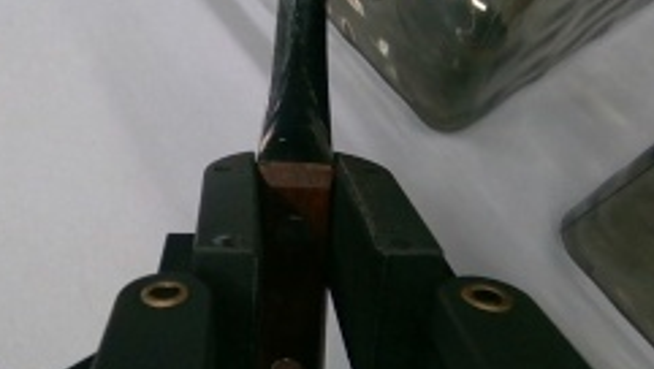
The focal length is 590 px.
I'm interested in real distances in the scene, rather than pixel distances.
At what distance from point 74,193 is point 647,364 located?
0.16 m

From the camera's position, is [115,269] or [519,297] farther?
[115,269]

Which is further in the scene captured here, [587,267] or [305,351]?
[587,267]

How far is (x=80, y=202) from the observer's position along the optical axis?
17.2cm

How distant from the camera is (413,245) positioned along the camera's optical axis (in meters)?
0.07

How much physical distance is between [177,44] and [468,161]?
100 mm

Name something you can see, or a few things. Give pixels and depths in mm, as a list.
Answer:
- fork (302,36): 101 mm
- bin (484,9): 132 mm

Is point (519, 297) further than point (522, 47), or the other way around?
point (522, 47)

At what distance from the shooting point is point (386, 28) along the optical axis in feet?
0.55

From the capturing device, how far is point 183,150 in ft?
0.59

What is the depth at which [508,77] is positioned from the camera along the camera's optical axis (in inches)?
6.63

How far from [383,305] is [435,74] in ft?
0.33

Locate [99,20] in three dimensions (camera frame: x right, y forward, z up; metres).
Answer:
(-0.081, 0.197, 0.058)

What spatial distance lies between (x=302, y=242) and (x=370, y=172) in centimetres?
1.5

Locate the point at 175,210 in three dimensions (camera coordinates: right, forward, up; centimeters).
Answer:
(-4.6, 17.2, -0.8)

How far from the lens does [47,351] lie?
6.17 inches

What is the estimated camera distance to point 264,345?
0.288 ft

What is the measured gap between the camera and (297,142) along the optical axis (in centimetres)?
9.3
